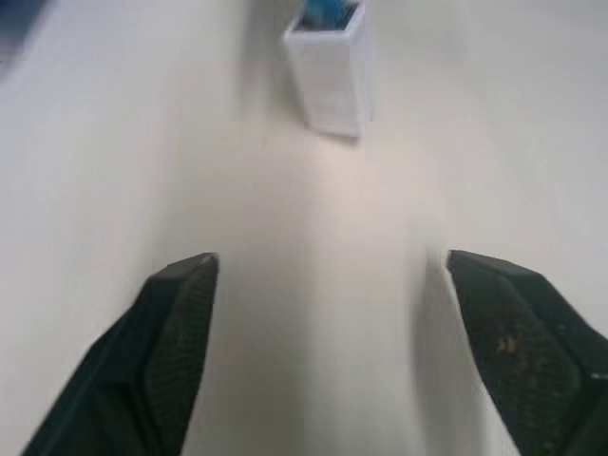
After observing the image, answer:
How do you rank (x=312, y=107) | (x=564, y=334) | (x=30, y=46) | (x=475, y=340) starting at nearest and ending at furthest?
(x=564, y=334), (x=475, y=340), (x=312, y=107), (x=30, y=46)

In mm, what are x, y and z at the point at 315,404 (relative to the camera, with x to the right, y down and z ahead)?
(3, 45, 96)

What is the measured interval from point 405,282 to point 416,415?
0.035 metres

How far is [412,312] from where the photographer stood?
10.4 centimetres

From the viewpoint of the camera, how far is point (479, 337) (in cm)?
8.4

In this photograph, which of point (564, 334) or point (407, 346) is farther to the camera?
point (407, 346)

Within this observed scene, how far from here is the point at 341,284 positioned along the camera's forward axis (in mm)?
111

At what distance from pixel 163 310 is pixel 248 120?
0.096 metres

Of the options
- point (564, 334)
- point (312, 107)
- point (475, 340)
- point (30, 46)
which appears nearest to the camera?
point (564, 334)

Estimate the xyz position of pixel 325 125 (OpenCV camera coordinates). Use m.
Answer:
(0.008, -0.037, 0.133)

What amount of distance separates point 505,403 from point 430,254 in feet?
0.150

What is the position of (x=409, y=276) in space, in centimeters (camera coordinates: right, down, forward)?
(3.1, 1.4, 10.9)

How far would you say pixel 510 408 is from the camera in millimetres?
73

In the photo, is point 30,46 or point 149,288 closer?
point 149,288

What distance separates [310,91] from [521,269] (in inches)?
3.16

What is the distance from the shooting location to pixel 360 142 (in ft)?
0.439

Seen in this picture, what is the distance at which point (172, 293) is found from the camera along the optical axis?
0.072 m

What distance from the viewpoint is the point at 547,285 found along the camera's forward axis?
7.2 centimetres

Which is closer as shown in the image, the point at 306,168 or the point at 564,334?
the point at 564,334

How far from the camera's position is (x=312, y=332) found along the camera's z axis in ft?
0.343

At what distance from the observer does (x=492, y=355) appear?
0.077 m

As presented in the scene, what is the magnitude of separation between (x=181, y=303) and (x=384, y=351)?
0.056 metres

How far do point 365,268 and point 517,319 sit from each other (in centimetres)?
4.8
